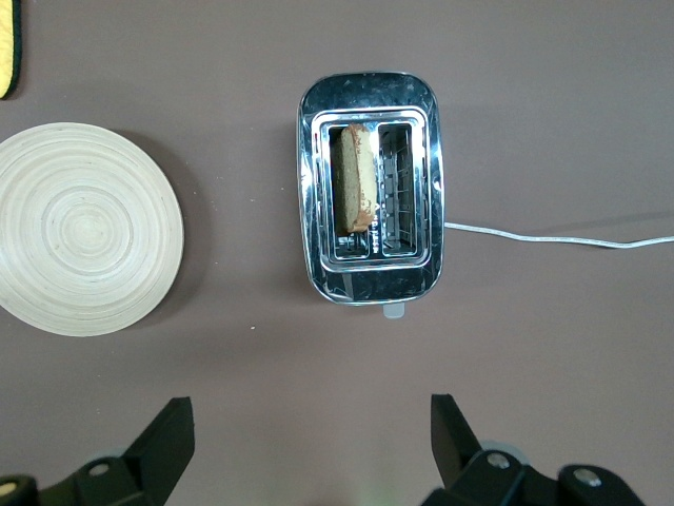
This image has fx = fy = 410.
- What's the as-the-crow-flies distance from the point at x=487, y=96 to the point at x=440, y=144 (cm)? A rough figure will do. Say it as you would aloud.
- twenty-three centimetres
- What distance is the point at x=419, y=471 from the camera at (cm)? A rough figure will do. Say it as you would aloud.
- sixty-seven centimetres
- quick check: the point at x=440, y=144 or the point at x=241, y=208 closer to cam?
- the point at x=440, y=144
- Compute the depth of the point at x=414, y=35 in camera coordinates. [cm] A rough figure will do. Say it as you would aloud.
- fifty-eight centimetres
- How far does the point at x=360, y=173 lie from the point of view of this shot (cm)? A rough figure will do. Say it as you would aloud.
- forty-two centimetres
